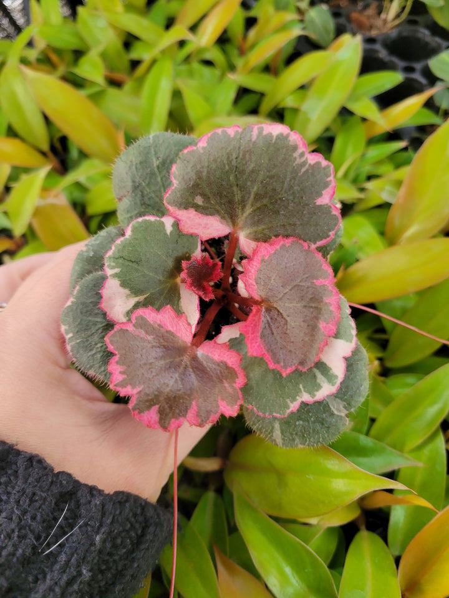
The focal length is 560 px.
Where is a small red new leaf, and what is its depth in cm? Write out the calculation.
Location: (173, 370)
Endpoints: (108, 334), (237, 409)
Apparent size = √((237 − 108)² + (409 − 334)²) = 149 px
Real size ≈ 5.5 cm
Distance = focal length × real size / apparent size = 560 × 5.5 / 149 = 20.7 cm
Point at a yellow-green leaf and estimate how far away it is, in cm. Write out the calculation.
Location: (329, 91)
Endpoints: (303, 135), (359, 37)
Apparent size = √((359 − 303)² + (135 − 37)²) = 113 px
Real size ≈ 8.5 cm
Distance = focal length × real size / apparent size = 560 × 8.5 / 113 = 42.1 cm
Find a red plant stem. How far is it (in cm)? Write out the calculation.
Location: (229, 261)
Endpoints: (224, 290), (234, 232)
Apparent size = √((234 − 224)² + (290 − 232)²) = 59 px
Real size ≈ 2.4 cm
Distance = focal length × real size / apparent size = 560 × 2.4 / 59 = 22.8 cm
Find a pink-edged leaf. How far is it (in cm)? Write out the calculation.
Location: (254, 186)
Endpoints: (171, 177), (332, 195)
Apparent size = √((332 − 171)² + (195 − 177)²) = 162 px
Real size ≈ 6.1 cm
Distance = focal length × real size / apparent size = 560 × 6.1 / 162 = 21.1 cm
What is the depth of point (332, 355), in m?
0.218
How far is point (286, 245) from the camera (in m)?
0.204
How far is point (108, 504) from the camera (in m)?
0.249
